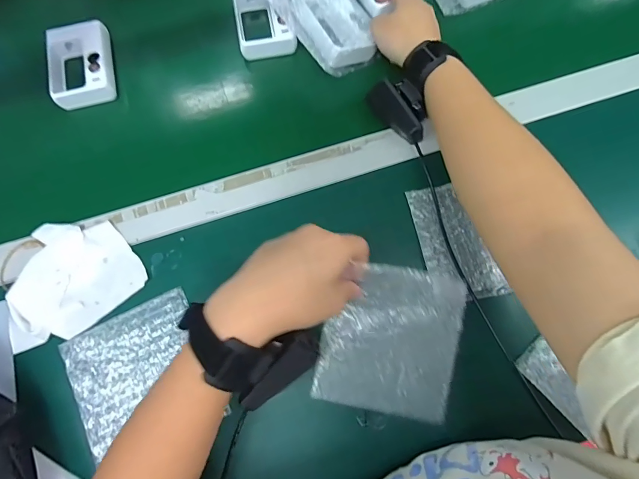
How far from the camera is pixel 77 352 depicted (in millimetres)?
348

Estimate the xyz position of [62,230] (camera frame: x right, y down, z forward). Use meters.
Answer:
(-0.260, -0.009, 0.376)

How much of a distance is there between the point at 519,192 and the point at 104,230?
1.255 feet

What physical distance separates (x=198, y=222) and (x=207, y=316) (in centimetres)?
16.2

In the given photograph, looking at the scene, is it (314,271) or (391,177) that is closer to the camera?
(314,271)

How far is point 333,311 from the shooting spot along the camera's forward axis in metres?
0.29

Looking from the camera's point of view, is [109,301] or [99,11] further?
[99,11]

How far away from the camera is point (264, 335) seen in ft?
0.84

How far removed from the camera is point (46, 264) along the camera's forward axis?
35.9 centimetres

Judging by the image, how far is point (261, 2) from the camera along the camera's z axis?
0.46 m

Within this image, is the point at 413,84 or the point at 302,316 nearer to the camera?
the point at 302,316

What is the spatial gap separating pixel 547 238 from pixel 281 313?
194 mm

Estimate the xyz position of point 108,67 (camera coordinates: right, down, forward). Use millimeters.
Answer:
(-241, -196, 423)

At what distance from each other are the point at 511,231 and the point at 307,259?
0.16 m

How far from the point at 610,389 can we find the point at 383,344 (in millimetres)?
160

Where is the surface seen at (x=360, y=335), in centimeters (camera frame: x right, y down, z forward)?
(3.5, 8.3, 33.4)

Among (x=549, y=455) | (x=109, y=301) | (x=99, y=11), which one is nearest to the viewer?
(x=549, y=455)

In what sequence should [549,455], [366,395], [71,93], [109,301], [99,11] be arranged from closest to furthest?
[549,455] < [366,395] < [109,301] < [71,93] < [99,11]

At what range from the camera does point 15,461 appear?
0.29m

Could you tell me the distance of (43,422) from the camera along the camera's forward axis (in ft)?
1.10

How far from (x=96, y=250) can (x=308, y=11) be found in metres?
0.34

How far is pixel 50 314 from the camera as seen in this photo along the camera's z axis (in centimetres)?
35.2

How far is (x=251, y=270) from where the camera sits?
0.27 metres
